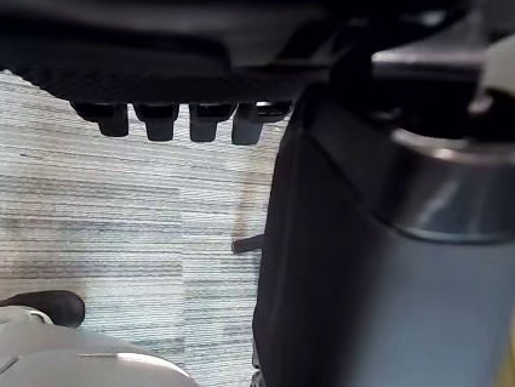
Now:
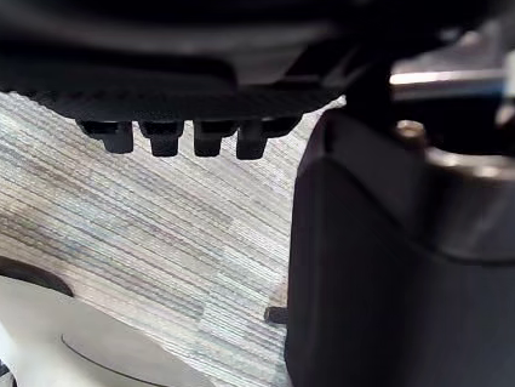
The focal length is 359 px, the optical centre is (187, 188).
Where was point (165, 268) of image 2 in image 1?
[142, 249]
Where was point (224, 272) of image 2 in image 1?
[189, 232]
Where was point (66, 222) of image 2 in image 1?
[53, 250]
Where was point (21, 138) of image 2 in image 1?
out of view
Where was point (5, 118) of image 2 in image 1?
out of view
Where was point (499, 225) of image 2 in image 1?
on the gripper
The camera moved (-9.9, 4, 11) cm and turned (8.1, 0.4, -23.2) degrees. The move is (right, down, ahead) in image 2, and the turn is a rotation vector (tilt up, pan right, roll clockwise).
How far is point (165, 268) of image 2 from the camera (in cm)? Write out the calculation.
In image 1: (142, 249)
Lens distortion: small
Corrected for the turn = (142, 249) rotated by (-8.1, -0.4, 23.2) degrees = (107, 277)
Parallax in x = 107 − 165 = -58 px
Pixels from centre = 107 − 187 = -80 px
Depth = (focal length × move right − pixels from centre × move ahead) / parallax = (359 × (-9.9) − (-80) × 11) / (-58) = (-3554.1 − (-880)) / (-58) = -2674.1 / (-58) = 46.1 cm
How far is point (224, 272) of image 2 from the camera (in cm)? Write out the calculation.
In image 1: (189, 232)
Lens distortion: small
Corrected for the turn = (189, 232) rotated by (-8.1, -0.4, 23.2) degrees = (158, 280)
Parallax in x = 158 − 224 = -66 px
Pixels from centre = 158 − 187 = -29 px
Depth = (focal length × move right − pixels from centre × move ahead) / parallax = (359 × (-9.9) − (-29) × 11) / (-66) = (-3554.1 − (-319)) / (-66) = -3235.1 / (-66) = 49.0 cm
